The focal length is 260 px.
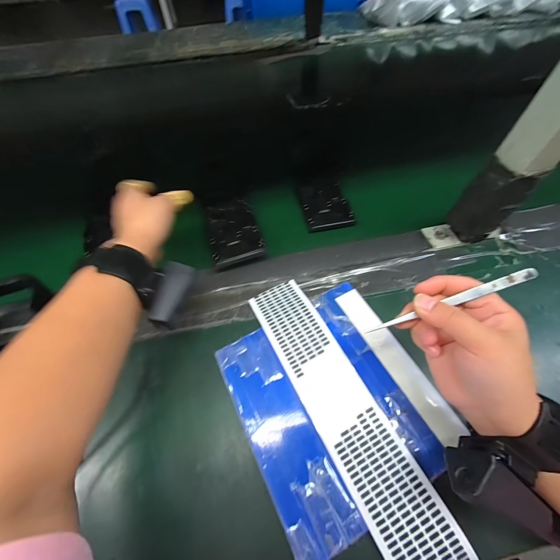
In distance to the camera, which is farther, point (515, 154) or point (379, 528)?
point (515, 154)

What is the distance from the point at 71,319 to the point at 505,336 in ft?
1.044

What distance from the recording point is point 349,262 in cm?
36.9

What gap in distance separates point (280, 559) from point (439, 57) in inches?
61.98

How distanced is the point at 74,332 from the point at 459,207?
1.475 feet

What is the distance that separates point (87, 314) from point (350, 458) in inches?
10.34

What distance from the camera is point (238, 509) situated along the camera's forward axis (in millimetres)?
238

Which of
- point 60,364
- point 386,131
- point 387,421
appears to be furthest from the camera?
point 386,131

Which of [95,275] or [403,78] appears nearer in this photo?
[95,275]

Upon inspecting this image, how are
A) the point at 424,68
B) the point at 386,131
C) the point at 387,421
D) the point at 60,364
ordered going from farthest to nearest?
the point at 386,131, the point at 424,68, the point at 387,421, the point at 60,364

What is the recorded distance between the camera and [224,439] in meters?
0.264

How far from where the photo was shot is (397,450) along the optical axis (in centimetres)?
24.2

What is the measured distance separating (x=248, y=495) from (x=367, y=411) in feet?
0.452

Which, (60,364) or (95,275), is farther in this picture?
(95,275)

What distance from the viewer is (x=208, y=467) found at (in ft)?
0.821

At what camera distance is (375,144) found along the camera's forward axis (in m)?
1.491

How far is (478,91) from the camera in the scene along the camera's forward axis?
1156 millimetres

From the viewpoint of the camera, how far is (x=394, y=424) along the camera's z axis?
0.255m

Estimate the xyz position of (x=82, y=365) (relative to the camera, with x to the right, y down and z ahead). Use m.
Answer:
(-0.146, 0.063, 0.192)

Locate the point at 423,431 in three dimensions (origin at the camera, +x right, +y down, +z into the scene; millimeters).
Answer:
(140, 148, 254)

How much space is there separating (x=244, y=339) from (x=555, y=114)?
1.234 ft

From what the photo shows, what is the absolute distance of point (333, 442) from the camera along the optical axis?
0.249 meters

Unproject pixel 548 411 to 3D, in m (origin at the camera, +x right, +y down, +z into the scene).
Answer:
(0.184, 0.090, 0.178)
